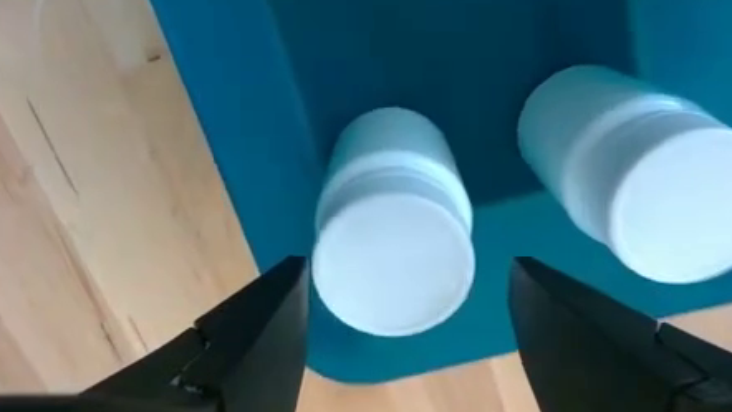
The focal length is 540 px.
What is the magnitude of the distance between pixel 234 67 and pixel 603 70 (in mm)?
107

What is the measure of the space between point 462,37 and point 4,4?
14.4cm

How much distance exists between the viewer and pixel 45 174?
7.42 inches

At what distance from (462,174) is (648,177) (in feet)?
0.25

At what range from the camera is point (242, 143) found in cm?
12.4

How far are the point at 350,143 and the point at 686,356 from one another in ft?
0.34

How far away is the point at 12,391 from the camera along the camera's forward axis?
22.5cm

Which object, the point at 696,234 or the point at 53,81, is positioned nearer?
the point at 696,234

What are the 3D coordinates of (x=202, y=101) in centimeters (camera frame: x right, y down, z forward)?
(-3.3, -2.1, 10.8)

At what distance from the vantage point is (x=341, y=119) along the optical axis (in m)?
0.18

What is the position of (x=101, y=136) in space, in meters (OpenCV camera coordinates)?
(-0.090, -0.024, 0.183)

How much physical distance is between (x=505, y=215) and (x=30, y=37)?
16.5 cm

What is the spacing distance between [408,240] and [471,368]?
0.12 metres

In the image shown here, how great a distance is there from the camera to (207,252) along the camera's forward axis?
0.649 feet

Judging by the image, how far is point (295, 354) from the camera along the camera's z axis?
91 mm

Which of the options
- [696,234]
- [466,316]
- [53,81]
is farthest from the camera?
[53,81]

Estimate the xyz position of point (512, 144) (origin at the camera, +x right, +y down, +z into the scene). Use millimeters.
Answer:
(48, -20, 177)

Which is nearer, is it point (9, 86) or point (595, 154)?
point (595, 154)

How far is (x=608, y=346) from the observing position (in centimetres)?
7.2

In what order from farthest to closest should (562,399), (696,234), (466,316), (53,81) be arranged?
(53,81), (466,316), (696,234), (562,399)

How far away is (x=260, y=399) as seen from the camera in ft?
0.24

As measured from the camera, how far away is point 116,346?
21.5 centimetres
